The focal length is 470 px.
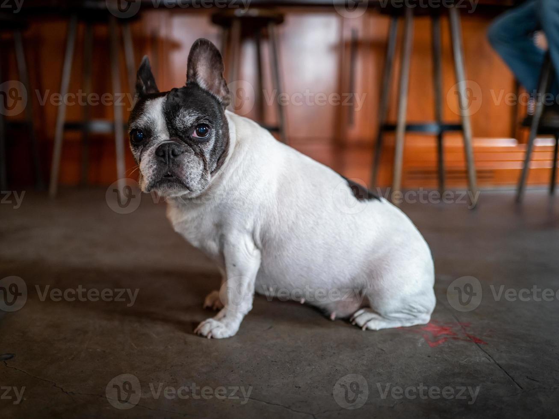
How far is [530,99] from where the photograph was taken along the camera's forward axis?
14.4 feet

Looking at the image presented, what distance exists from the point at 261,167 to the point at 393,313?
0.68 m

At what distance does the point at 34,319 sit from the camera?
1.70 m

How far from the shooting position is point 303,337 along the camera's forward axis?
1604 millimetres

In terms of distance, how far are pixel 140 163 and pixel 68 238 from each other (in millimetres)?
1587

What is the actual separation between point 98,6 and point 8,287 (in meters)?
2.75

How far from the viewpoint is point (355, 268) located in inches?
63.8

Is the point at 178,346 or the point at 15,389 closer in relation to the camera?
the point at 15,389

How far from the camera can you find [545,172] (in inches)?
196

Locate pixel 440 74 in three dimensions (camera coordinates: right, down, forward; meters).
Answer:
(1.36, -1.15, 4.04)

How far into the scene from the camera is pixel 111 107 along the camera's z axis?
15.8 ft

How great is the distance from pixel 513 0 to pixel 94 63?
411 centimetres

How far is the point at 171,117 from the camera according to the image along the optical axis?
147cm

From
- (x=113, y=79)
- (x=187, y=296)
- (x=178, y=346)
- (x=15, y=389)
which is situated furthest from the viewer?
(x=113, y=79)

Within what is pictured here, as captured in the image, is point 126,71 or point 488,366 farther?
point 126,71

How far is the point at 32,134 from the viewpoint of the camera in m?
4.54

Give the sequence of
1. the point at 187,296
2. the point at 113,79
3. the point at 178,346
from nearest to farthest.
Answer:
the point at 178,346 → the point at 187,296 → the point at 113,79

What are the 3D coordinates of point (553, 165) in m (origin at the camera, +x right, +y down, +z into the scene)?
(2.47, -0.40, 4.34)

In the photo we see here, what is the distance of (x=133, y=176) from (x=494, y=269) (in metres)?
3.66

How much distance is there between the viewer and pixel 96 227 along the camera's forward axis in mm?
3123

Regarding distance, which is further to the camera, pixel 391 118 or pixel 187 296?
pixel 391 118

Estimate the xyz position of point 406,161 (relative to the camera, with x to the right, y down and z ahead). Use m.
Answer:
(1.26, -0.47, 4.73)

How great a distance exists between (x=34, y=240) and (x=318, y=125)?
2.89 metres
